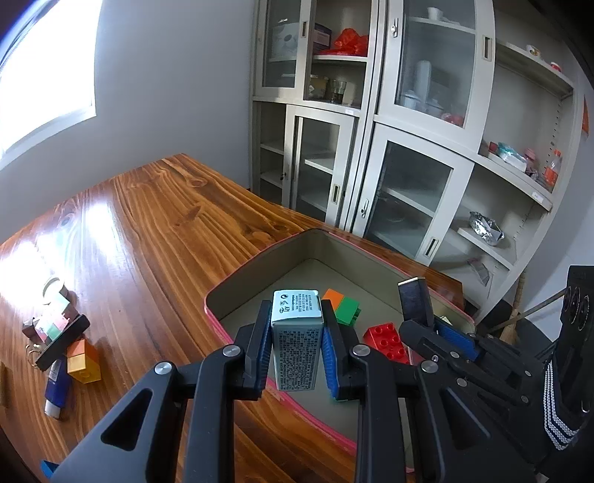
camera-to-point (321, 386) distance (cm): 19.2
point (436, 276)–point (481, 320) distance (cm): 46.5
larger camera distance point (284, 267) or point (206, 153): point (206, 153)
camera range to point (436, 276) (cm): 79.1
